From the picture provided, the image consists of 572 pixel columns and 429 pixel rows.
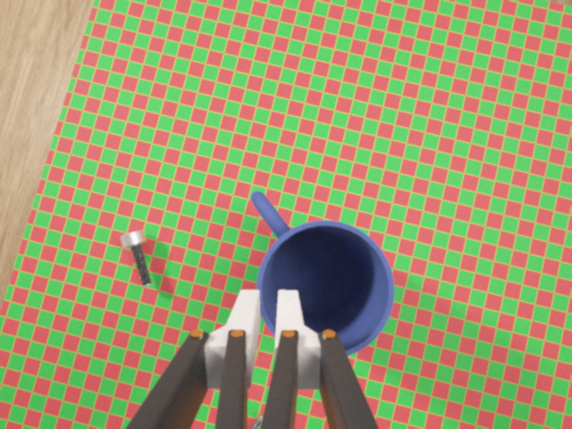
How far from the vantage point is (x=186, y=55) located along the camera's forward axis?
1.030ft

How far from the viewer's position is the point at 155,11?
317 mm

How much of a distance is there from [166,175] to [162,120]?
5.0 cm

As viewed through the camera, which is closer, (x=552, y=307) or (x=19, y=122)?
(x=552, y=307)

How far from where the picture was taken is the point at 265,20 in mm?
315

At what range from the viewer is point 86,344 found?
0.298 metres

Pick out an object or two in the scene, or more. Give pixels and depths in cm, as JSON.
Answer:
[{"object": "bolt", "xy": [138, 253], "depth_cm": 29.0}, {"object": "mug", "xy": [326, 277], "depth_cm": 29.5}]

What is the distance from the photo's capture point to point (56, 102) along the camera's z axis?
1.200 m

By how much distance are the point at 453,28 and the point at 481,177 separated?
135mm

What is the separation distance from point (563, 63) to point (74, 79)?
432 millimetres

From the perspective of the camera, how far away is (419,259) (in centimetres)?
29.9

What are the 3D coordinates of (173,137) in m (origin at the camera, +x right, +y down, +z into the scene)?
(-0.098, -0.068, 0.309)

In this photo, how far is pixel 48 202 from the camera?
307 millimetres

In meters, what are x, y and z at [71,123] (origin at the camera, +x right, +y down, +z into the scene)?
(-0.190, -0.080, 0.311)

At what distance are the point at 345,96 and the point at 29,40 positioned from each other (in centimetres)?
139.4

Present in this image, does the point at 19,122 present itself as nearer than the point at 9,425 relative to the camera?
No

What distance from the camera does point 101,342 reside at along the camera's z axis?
0.298 metres
